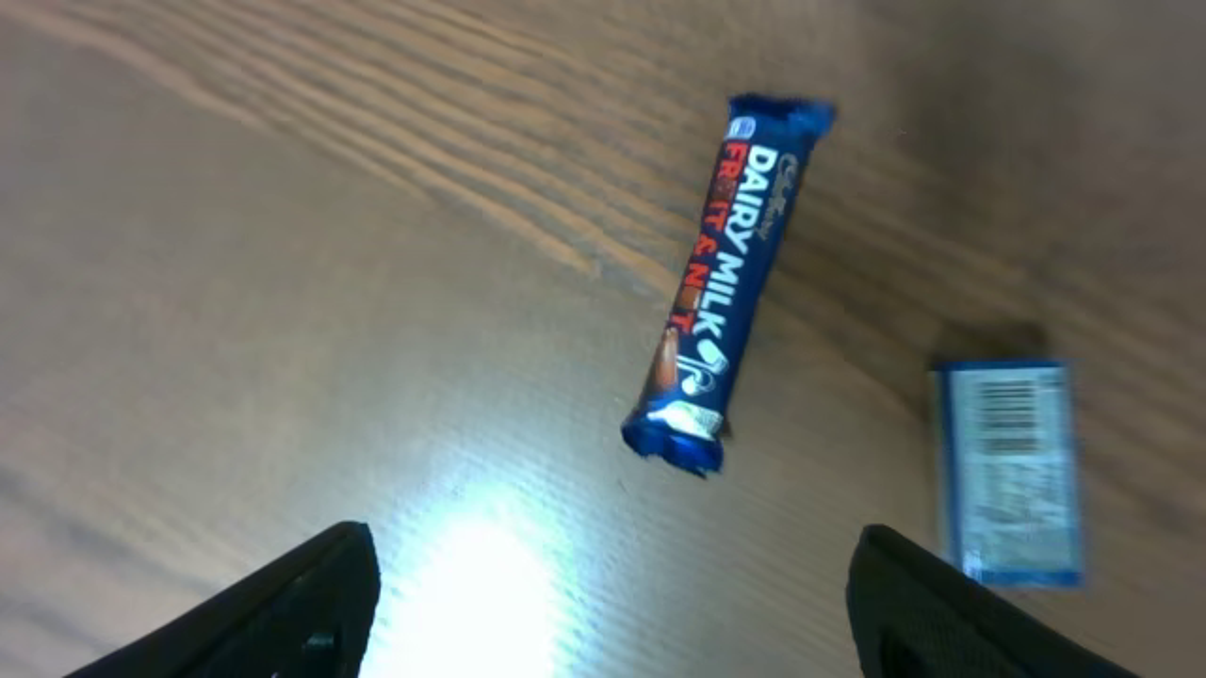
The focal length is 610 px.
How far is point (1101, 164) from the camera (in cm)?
23.2
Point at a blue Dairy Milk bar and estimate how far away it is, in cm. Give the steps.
Position in the image: (724, 283)
Edges: (667, 461), (784, 98)
Apparent size = sqrt((784 - 667)**2 + (461 - 98)**2) = 381 px
Real size ~ 14.5 cm
Depth = focal length * real size / apparent size = 610 * 14.5 / 381 = 23.2 cm
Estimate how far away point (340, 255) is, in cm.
26.1
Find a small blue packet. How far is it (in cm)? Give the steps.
Position in the image: (1010, 468)
Edges: (1005, 358), (1013, 588)
Apparent size = sqrt((1013 - 1005)**2 + (588 - 358)**2) = 230 px
Real size ~ 7.8 cm
Depth = focal length * real size / apparent size = 610 * 7.8 / 230 = 20.7 cm
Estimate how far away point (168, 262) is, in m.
0.27
